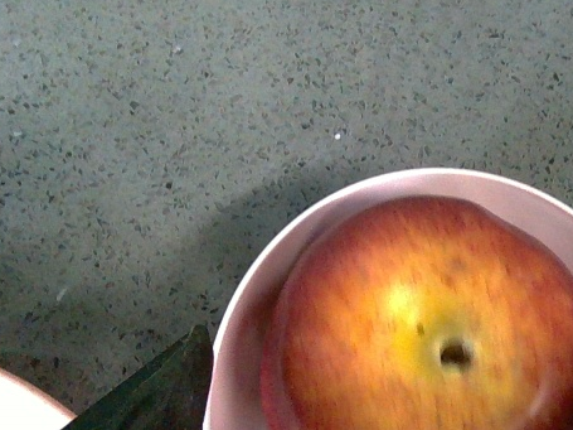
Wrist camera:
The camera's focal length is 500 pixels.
> Is the plate near (9, 416) located on the left relative to the gripper in this image? Return a boolean.
True
> How far is the apple near (430, 361) from my fingertips? Use a full sentence.
From the end effector fingertips to the apple near (430, 361) it is 13 millimetres.
> Along the approach direction, how far must the gripper still advance to reach the plate near (9, 416)? Use a full sentence.
The axial distance from the jaws to the plate near (9, 416) is 9 millimetres.
